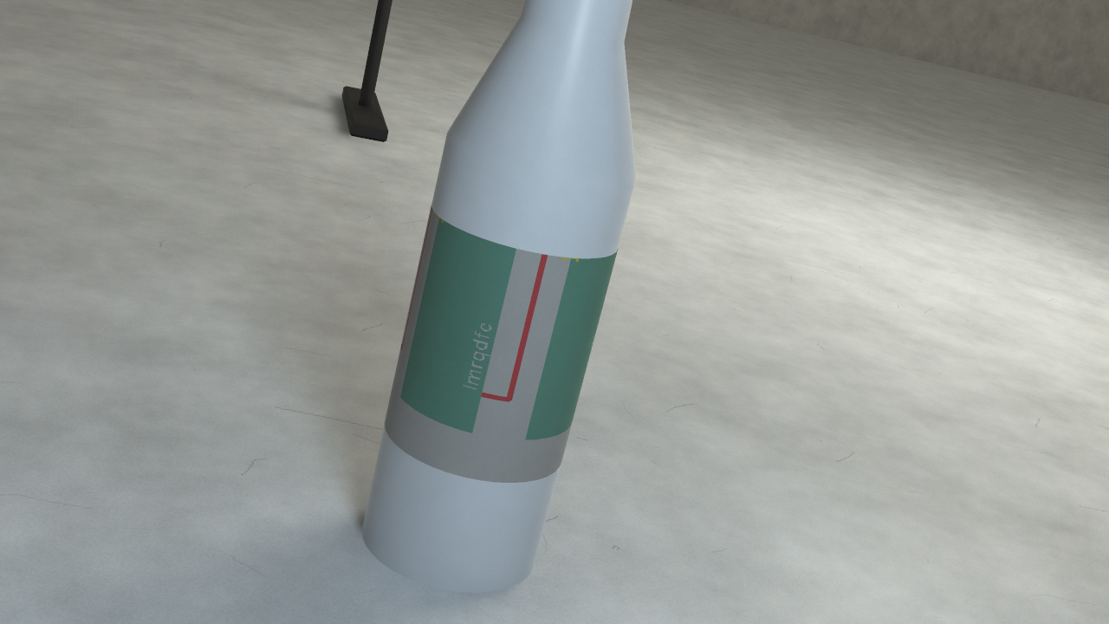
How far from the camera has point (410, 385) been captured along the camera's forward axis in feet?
1.29

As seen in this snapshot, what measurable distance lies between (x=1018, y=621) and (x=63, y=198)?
1.711 feet

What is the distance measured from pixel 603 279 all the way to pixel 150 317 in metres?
0.26

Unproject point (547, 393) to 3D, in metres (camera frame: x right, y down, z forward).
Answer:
(-0.002, 0.025, 0.387)

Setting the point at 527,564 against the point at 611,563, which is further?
the point at 611,563

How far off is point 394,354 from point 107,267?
0.481ft

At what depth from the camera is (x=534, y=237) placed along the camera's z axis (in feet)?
1.20

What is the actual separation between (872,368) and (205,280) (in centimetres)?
38.4

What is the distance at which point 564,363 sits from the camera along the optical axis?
0.39m

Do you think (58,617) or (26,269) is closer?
(58,617)

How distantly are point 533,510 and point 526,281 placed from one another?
8.1cm

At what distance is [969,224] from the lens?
1.33 meters

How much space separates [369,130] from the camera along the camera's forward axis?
101.0 cm

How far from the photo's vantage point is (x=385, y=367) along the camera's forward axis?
1.855 feet

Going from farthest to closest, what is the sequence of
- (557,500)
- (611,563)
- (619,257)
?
(619,257), (557,500), (611,563)

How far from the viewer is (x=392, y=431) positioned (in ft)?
1.32

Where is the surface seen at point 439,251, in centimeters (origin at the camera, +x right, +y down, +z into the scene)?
(-3.5, -1.8, 37.9)

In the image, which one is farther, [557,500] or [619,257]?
[619,257]

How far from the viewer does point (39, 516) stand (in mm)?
386

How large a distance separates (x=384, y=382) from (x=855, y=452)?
22.9 cm

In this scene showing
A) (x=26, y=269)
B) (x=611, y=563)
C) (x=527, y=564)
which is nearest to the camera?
(x=527, y=564)

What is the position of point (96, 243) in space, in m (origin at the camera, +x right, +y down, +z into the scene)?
(-0.229, -0.034, 0.630)

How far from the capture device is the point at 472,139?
0.37 m
